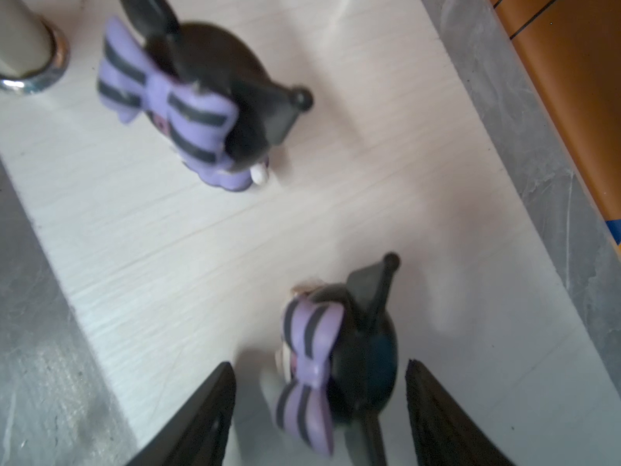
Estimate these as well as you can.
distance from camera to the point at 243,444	10 cm
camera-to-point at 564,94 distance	24 cm
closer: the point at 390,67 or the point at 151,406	the point at 151,406
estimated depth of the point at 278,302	11 cm
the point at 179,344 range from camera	10 cm
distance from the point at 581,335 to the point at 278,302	16 cm
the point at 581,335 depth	13 cm
